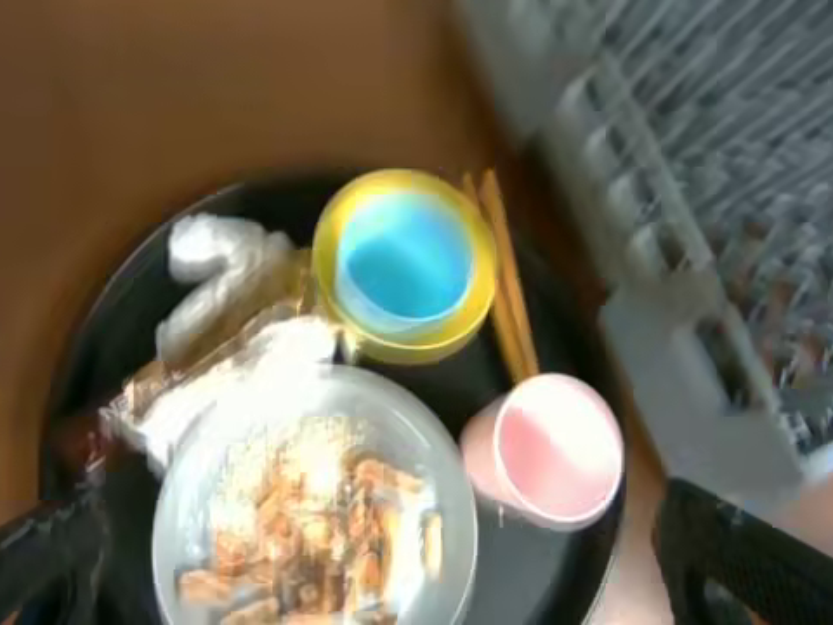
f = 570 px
> Keeping the yellow-green bowl seen at (412, 349) where it is, which way must the pink cup be moved to reach it, right or left?
left
> In the camera image, which side of the hand is the round black tray seen at (540, 566) on: right or left?
right
> Which way, up or down in the image, would the round black tray seen at (540, 566) have to slide to end up at the pink cup?
up
